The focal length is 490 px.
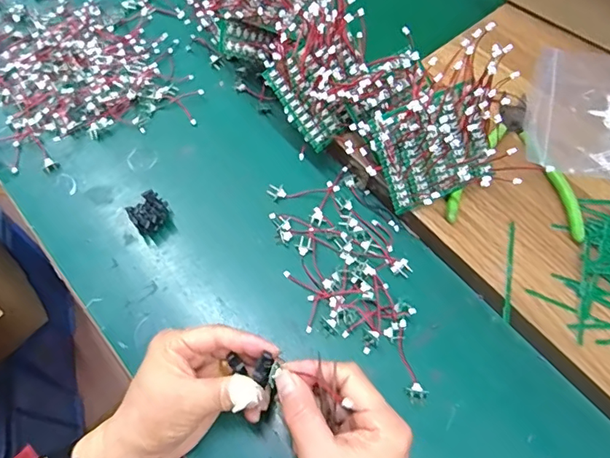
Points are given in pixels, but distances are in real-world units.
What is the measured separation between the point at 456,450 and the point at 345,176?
24.0cm

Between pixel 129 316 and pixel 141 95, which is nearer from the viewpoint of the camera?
pixel 129 316

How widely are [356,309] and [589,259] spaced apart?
0.182m

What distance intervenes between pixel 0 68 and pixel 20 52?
0.027 meters

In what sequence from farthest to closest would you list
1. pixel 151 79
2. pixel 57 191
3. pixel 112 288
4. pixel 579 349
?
pixel 151 79, pixel 57 191, pixel 112 288, pixel 579 349

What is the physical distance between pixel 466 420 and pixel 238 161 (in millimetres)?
291

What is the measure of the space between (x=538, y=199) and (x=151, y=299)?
335mm

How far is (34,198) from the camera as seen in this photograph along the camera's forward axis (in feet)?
1.490

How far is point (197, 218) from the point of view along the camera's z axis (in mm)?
441

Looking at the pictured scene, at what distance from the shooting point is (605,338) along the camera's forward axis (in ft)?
1.210

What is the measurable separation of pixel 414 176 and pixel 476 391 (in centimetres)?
17.1

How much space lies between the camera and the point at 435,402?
0.371m

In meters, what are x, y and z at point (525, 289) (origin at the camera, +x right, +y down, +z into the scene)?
(0.168, 0.046, 0.384)

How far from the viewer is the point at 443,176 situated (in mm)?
402

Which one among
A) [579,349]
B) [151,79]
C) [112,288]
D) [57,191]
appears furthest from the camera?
[151,79]

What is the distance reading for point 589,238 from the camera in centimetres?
39.6

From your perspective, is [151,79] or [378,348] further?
[151,79]

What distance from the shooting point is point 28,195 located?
0.456m

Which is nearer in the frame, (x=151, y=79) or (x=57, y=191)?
(x=57, y=191)

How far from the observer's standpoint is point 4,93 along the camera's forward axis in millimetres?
495

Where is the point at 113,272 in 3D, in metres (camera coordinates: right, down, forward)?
(-0.165, 0.037, 0.414)

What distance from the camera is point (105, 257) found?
1.376 feet

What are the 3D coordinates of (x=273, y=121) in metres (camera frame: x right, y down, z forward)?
(-0.032, -0.107, 0.489)
